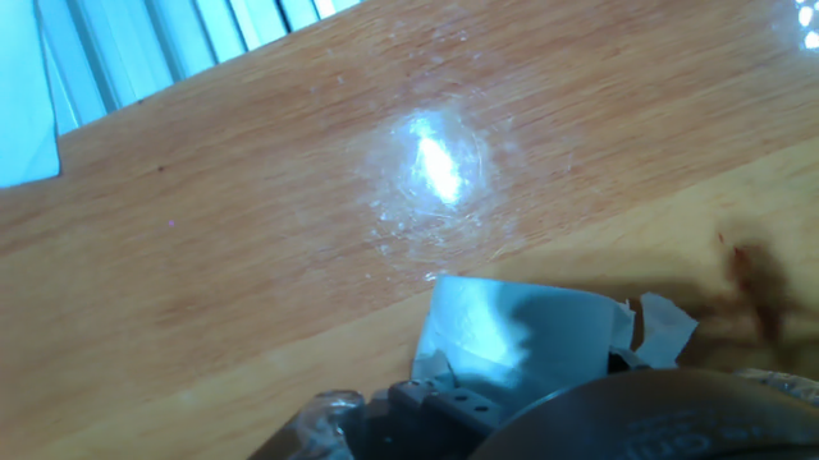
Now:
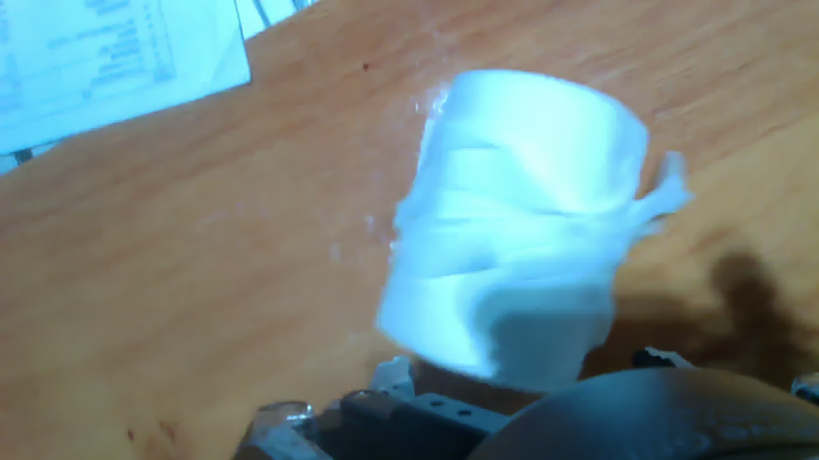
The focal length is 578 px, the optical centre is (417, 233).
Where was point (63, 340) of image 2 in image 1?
out of view
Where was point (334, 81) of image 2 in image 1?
[133, 179]
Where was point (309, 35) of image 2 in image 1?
[113, 135]
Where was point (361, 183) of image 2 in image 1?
[151, 272]
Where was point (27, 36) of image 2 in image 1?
out of view
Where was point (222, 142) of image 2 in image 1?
[32, 225]
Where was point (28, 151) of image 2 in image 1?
out of view
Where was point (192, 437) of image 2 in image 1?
out of view
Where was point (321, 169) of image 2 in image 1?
[117, 257]
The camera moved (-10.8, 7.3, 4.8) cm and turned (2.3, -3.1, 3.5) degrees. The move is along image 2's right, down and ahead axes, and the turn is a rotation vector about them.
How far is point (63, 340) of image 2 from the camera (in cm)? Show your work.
In image 1: out of view, so can't triangulate
Depth by eye ~ 32.8 cm
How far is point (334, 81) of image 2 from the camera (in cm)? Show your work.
In image 1: (133, 179)
Lens distortion: small
Without the rotation = (133, 179) rotated by (-2.3, 3.1, -3.5) degrees = (169, 219)
Disparity in x = 169 - 334 = -165 px
Pixels from centre = 169 - 417 = -248 px
Depth = (focal length * move right - pixels from centre * move ahead) / disparity = (578 * (-10.8) - (-248) * 4.8) / (-165) = (-6242.4 - (-1190.4)) / (-165) = -5052 / (-165) = 30.6 cm
